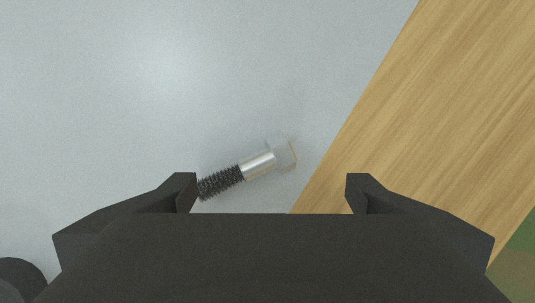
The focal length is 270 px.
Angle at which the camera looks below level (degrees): 78
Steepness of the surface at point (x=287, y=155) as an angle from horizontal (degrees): 0
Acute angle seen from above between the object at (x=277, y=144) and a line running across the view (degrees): 24
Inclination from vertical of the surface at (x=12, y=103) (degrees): 90
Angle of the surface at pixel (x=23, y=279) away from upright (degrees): 0
